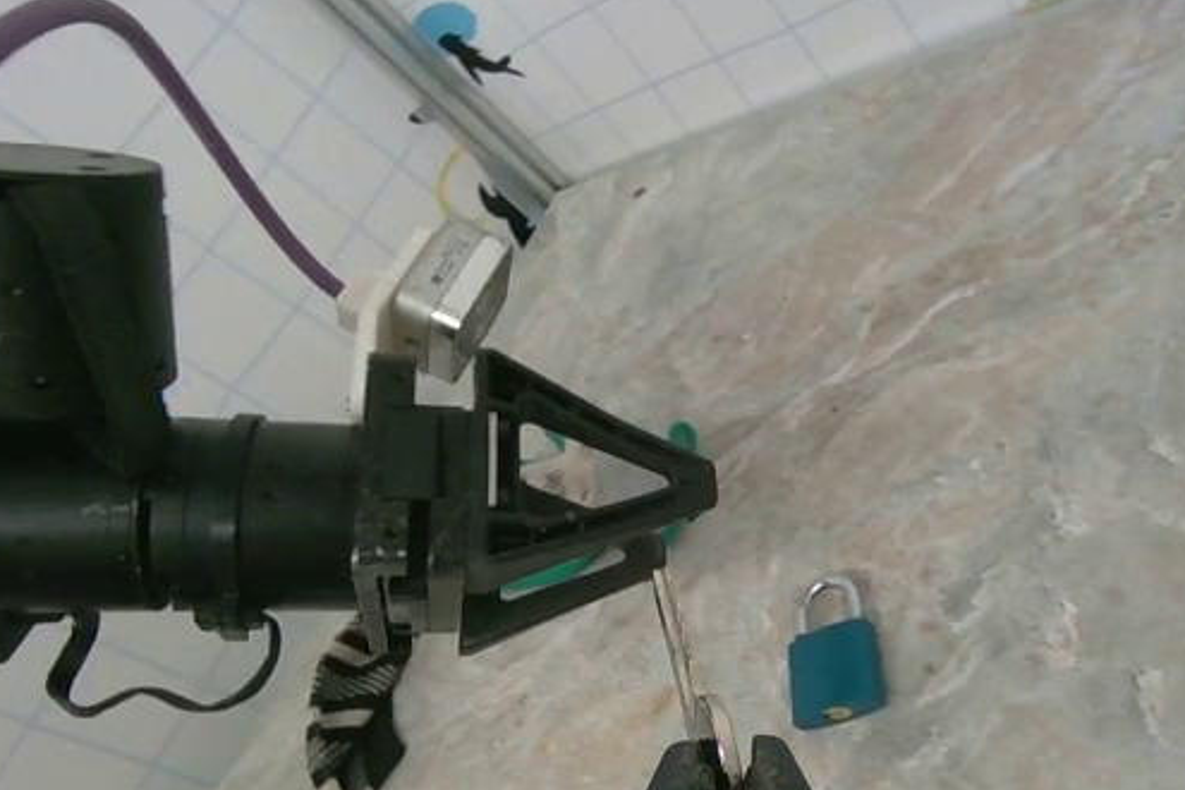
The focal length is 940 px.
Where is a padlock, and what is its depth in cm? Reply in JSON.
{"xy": [834, 659], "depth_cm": 36.0}
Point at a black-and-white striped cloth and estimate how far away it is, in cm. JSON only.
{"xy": [355, 748], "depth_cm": 55.4}
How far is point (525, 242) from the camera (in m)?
0.925
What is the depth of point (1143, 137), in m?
0.425
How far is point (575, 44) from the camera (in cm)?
75.2
